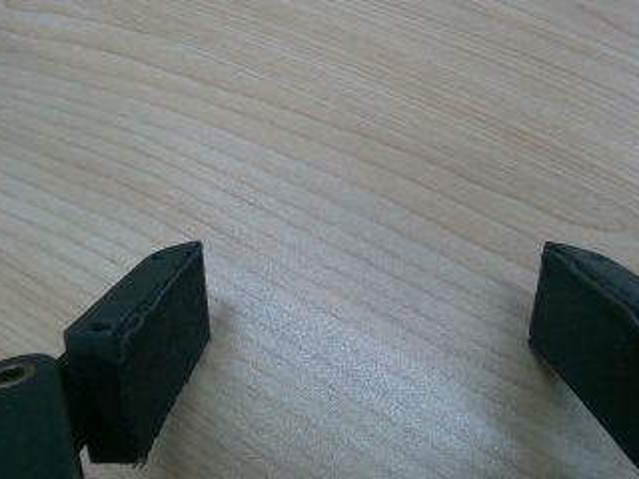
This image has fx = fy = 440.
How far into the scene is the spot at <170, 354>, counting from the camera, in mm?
Approx. 72 mm

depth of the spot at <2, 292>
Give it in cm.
Approx. 11.1 cm

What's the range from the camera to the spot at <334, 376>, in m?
Approx. 0.100 m

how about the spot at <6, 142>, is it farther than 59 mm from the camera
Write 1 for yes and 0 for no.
1

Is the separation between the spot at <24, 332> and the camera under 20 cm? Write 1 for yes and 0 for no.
1

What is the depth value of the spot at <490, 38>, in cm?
Approx. 15.2 cm

